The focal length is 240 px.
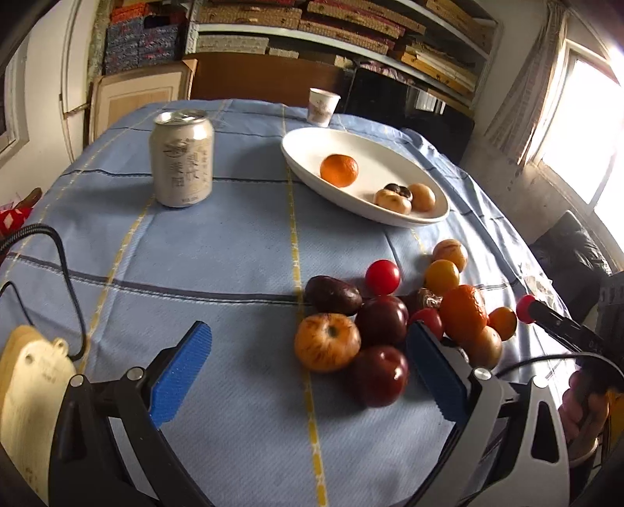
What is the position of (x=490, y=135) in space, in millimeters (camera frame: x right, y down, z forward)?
(1238, -828, 1131)

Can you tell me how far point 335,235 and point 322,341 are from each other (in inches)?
5.20

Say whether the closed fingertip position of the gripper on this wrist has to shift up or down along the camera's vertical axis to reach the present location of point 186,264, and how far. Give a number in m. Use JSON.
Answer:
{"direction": "up", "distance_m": 0.029}

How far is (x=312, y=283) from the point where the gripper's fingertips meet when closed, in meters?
0.037

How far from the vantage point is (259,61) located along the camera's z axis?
3.072 feet

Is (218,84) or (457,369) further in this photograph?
(218,84)

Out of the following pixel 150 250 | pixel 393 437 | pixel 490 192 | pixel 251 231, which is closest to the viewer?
pixel 393 437

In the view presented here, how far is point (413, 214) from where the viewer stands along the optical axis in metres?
0.298

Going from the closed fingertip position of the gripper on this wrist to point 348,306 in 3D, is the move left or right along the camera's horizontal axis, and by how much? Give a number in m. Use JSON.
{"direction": "right", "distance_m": 0.027}

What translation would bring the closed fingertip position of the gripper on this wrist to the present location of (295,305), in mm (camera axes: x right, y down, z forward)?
(-10, 2, 46)

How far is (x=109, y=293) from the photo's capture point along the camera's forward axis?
0.138 m

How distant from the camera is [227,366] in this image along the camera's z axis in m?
0.133

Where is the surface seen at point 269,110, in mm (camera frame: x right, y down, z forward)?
(-99, -369, 519)

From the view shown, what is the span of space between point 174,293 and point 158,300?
0.014 metres

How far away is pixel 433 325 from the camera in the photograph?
0.148m

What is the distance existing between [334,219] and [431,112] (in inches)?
56.90

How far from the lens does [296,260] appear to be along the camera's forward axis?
20.8 cm

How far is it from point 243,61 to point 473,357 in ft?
4.702

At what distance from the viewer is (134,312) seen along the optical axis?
5.38 inches

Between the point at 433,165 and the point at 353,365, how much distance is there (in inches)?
21.22

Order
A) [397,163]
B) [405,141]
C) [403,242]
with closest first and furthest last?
[403,242], [397,163], [405,141]

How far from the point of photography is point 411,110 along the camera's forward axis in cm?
114.5

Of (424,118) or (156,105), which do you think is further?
(424,118)

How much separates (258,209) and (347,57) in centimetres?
143.3

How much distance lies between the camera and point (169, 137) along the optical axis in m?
0.161

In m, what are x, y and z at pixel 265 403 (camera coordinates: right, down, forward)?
(-0.026, 0.087, 0.122)

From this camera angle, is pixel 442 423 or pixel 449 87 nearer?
pixel 442 423
